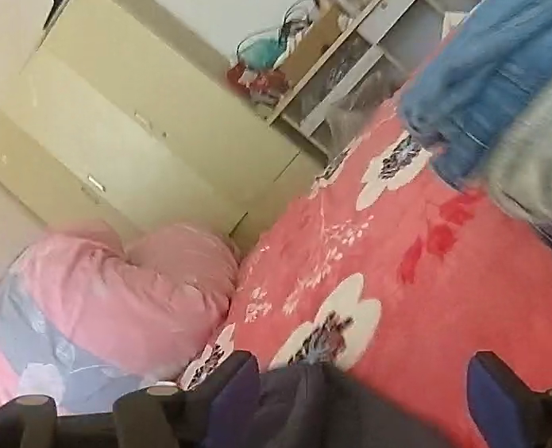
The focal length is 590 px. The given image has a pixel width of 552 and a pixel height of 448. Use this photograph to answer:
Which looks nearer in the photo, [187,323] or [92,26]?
[187,323]

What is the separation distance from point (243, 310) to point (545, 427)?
109.5 centimetres

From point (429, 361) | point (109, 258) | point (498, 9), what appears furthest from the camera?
point (109, 258)

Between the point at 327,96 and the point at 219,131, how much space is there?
1.514ft

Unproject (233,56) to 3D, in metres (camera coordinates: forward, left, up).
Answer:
(2.625, 0.206, 0.755)

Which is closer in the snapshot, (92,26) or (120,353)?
(120,353)

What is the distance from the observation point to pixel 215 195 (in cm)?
249.6

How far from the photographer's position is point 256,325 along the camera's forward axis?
3.203ft

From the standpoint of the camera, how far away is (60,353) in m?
1.15

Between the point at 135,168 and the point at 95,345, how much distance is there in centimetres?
143.9

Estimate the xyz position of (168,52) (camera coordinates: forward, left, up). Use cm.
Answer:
(234.0, 45.0, 69.4)

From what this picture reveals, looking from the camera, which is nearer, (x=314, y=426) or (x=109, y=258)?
(x=314, y=426)

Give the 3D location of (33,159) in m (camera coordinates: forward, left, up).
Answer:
(2.545, 1.112, 0.291)

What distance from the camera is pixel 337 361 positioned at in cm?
58.6

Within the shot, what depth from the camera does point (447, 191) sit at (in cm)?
64.2

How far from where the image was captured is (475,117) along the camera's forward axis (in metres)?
0.32

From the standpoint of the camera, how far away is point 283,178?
7.974 feet

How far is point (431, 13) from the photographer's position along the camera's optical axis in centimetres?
217.8

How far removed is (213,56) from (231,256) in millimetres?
1207

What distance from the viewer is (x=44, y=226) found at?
267.5cm

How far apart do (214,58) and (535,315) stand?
2376mm

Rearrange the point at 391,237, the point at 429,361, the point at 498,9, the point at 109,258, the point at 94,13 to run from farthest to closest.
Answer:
the point at 94,13 > the point at 109,258 > the point at 391,237 > the point at 429,361 > the point at 498,9

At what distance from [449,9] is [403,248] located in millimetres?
1842
